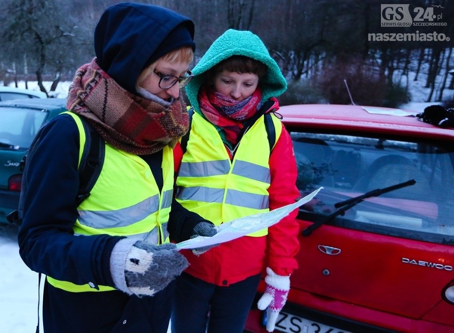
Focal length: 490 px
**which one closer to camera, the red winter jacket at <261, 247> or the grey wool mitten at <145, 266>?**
From the camera's viewpoint, the closer of the red winter jacket at <261, 247> and the grey wool mitten at <145, 266> is the grey wool mitten.

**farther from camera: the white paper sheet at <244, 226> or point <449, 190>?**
Of the white paper sheet at <244, 226> and point <449, 190>, the one farther from the camera is point <449, 190>.

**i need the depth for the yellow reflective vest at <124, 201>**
Along the camera's viewing axis, the yellow reflective vest at <124, 201> is 1.39 m out.

